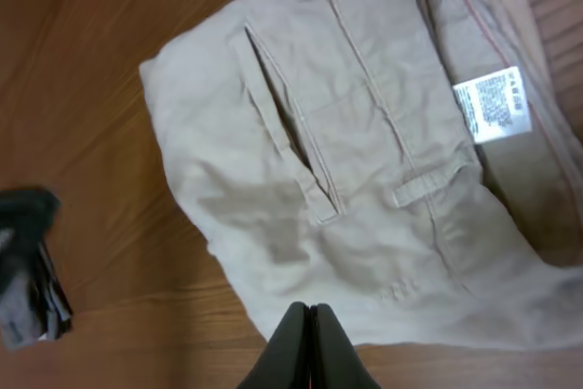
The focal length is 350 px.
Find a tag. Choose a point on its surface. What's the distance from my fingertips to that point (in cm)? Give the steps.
Where the fingertips would meet: pixel (308, 321), depth ≈ 9.5 cm
Tag: pixel (490, 96), depth ≈ 20.7 cm
Forward = object depth - fingertip depth = 20.7 - 9.5 = 11.2 cm
Right of the fingertips ≈ 10.8 cm
Down from the fingertips ≈ -9.2 cm
Distance = √(forward² + right² + down²) = √(11.2² + 10.8² + (-9.2)²) = 18.1 cm
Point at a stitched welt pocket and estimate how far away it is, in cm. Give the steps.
Pixel: (323, 209)
Edges: (235, 36), (328, 220)
Span in pixels = √((328 - 235)² + (220 - 36)²) = 206 px
Real span ≈ 13.5 cm
Depth = focal length × real span / span in pixels = 350 × 13.5 / 206 = 22.9 cm
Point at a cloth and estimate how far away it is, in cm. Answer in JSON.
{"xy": [323, 162], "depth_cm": 23.5}
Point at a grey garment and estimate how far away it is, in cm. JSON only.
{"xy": [32, 312], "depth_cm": 56.6}
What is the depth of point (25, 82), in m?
0.495
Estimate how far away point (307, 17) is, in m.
0.212
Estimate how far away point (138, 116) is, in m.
0.385
